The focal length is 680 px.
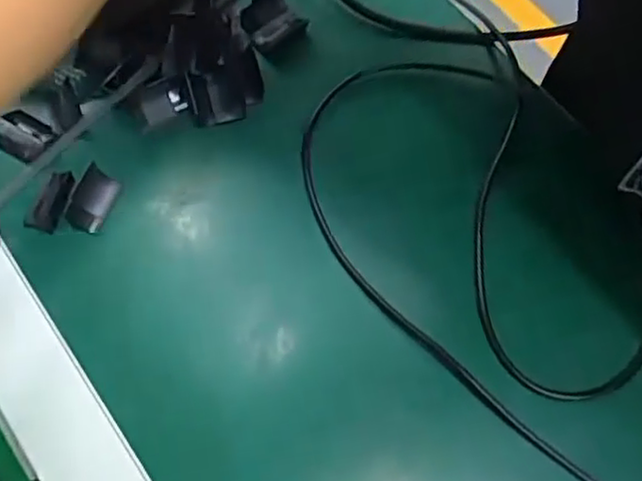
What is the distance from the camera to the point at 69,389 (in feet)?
1.081

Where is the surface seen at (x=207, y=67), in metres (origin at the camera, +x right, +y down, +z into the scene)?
(-0.066, -0.101, 0.379)

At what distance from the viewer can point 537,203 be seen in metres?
0.375

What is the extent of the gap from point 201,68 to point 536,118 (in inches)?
7.41

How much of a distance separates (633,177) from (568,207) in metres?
0.035

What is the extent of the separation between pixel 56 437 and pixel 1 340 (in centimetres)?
5.8

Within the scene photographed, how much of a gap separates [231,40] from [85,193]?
0.123 meters

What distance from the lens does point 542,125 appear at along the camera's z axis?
377mm

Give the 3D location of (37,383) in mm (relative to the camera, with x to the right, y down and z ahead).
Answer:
(-141, 70, 331)

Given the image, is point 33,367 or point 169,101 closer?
point 33,367

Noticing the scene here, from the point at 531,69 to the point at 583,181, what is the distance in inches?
6.45

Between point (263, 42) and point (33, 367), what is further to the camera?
point (263, 42)

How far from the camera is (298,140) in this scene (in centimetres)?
40.8

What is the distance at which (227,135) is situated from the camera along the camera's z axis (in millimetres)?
390

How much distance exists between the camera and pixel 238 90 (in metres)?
0.381

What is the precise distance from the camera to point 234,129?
390mm

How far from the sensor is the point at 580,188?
1.211 feet

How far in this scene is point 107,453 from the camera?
1.060ft

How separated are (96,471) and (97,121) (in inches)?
7.08

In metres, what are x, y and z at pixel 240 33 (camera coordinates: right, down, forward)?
(-0.048, -0.123, 0.386)

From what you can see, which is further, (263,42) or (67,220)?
(263,42)
